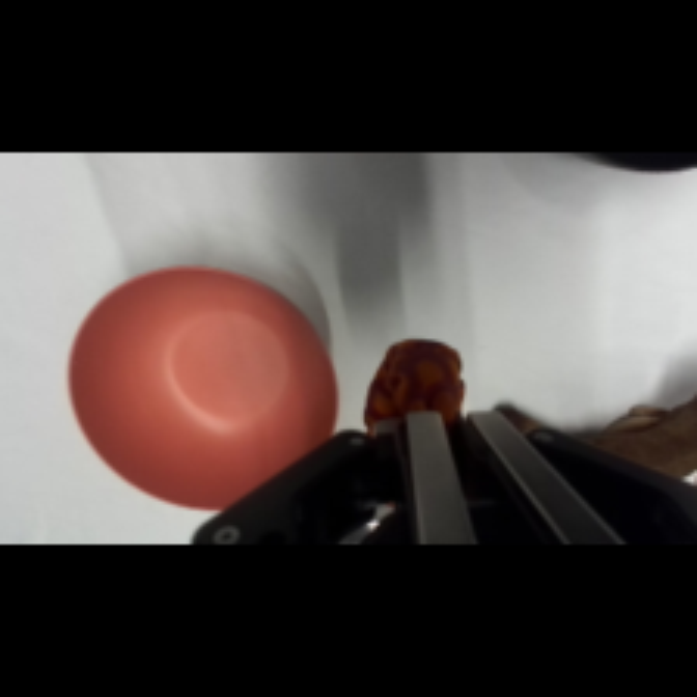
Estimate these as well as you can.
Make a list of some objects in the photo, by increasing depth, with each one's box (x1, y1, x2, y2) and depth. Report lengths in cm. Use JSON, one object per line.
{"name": "brown cloth object", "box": [364, 339, 467, 433], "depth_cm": 13.9}
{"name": "brown cloth object", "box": [501, 398, 697, 479], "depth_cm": 30.3}
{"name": "red bowl", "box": [68, 268, 336, 510], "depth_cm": 30.5}

